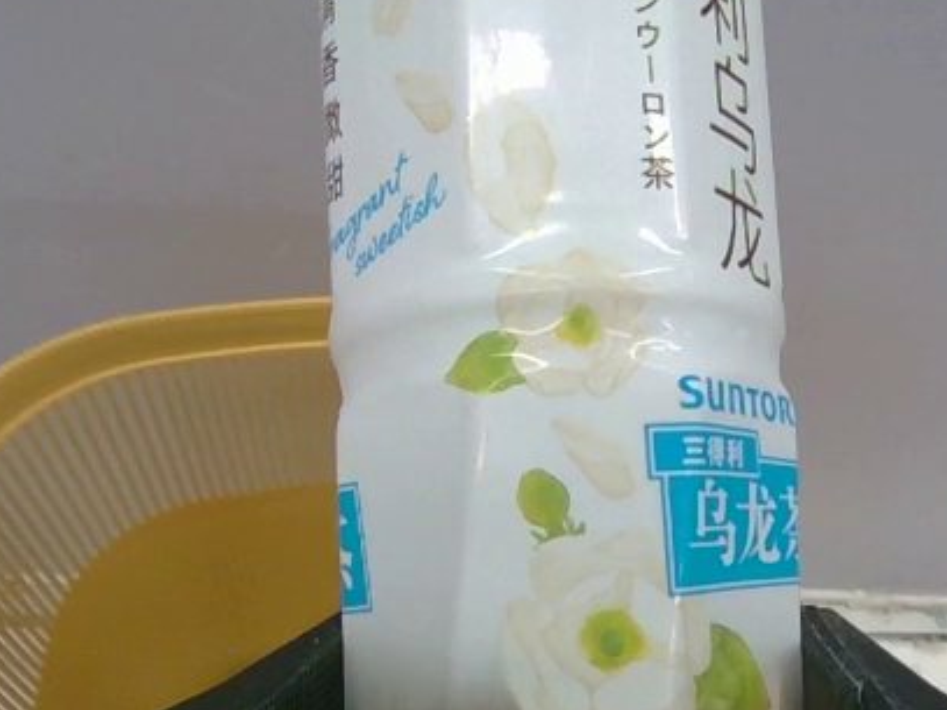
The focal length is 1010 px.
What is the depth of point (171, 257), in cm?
41.8
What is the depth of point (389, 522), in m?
0.115
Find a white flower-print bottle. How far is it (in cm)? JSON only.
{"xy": [566, 420], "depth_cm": 10.9}
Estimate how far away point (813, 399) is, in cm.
52.0
